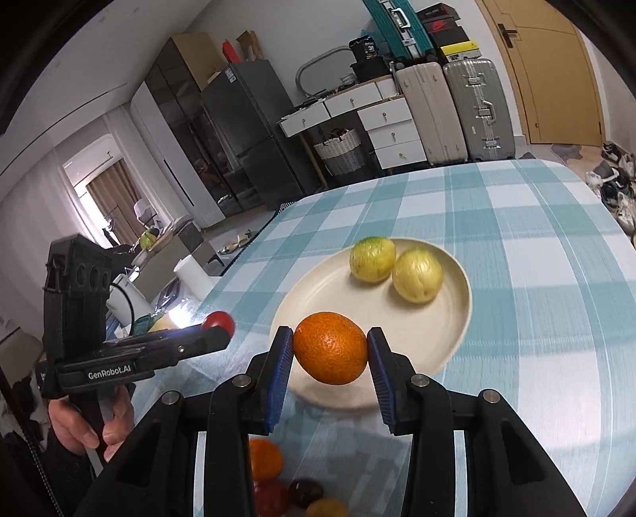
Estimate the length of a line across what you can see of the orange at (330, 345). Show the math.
Real span ~ 3.9 cm
Endpoints: (330, 311), (330, 384)
Span in the image = 384 - 311 = 73 px
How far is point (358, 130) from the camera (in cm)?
169.8
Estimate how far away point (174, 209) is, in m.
3.21
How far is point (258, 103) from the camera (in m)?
1.65
